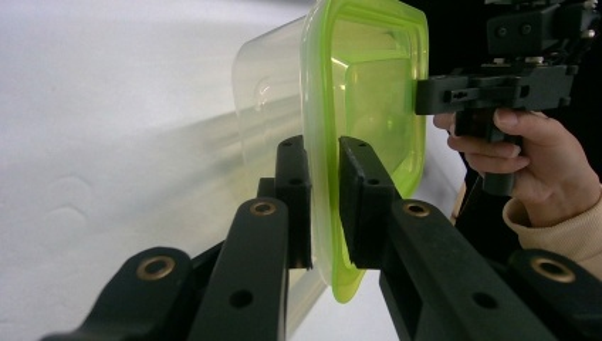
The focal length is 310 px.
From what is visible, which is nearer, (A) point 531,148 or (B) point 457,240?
(B) point 457,240

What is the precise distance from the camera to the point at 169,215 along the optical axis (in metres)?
0.124

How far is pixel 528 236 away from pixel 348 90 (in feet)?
0.848

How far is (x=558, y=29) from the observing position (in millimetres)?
226

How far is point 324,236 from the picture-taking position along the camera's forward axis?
110mm

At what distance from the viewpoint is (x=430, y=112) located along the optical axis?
0.209 m

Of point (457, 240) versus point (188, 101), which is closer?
point (457, 240)

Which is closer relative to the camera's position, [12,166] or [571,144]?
[12,166]

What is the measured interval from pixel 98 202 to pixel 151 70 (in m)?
0.069

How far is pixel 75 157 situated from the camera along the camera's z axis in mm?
108

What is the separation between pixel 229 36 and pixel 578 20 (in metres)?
0.247

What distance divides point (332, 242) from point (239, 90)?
106 mm

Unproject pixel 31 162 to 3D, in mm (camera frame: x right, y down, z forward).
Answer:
(-87, -3, 99)

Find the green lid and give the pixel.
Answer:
[369,91]

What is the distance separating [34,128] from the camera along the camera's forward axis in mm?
103

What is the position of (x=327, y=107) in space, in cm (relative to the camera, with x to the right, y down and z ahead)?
(0.9, -2.1, 10.2)

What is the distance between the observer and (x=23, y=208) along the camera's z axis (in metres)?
0.093

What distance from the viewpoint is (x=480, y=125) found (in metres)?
0.264
